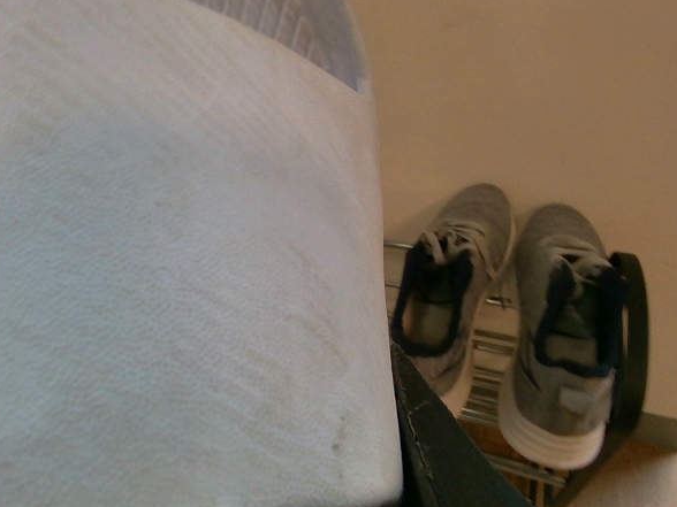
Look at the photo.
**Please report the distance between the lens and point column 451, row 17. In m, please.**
0.388 m.

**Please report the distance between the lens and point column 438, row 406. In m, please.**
0.074 m.

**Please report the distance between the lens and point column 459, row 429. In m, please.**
0.070 m.

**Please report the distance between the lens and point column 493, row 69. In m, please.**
0.408 m.

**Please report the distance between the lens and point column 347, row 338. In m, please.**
0.069 m.

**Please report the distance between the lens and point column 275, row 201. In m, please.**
0.065 m.

